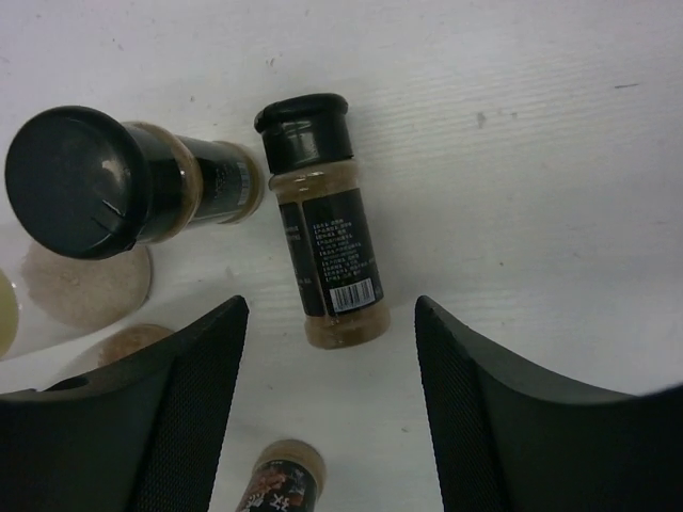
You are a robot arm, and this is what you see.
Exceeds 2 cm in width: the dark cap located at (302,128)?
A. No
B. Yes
B
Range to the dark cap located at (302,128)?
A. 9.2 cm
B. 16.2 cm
B
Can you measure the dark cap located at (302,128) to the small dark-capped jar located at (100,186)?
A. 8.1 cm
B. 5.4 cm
A
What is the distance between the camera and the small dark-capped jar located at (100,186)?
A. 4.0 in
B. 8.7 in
A
